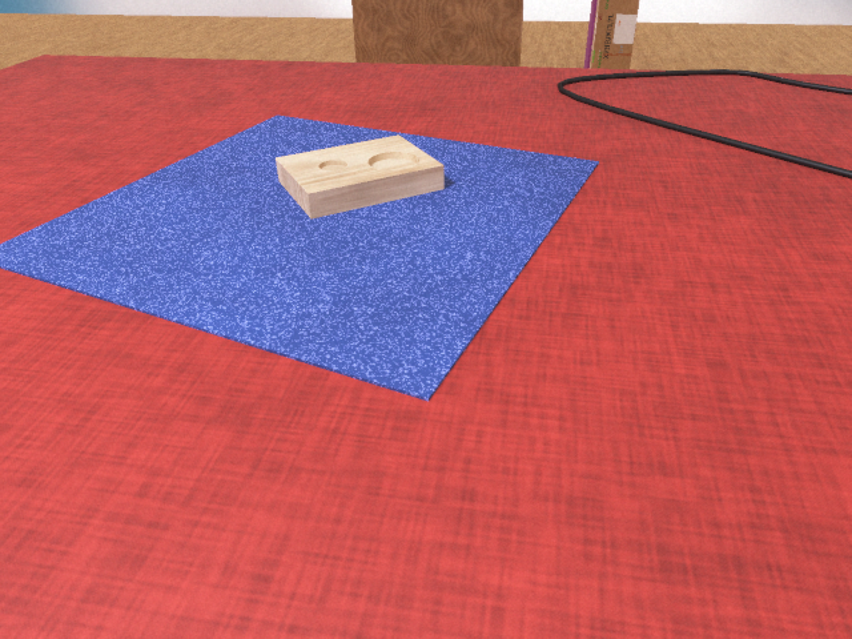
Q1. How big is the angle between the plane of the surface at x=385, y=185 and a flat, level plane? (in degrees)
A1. about 90 deg

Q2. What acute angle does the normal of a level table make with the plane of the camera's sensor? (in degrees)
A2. about 34 deg

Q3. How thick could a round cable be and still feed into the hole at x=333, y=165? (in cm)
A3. about 2 centimetres

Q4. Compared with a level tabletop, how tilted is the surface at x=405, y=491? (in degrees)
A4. about 0 deg

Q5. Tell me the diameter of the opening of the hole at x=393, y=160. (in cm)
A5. about 3 centimetres

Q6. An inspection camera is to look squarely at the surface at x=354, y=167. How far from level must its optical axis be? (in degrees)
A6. about 90 deg

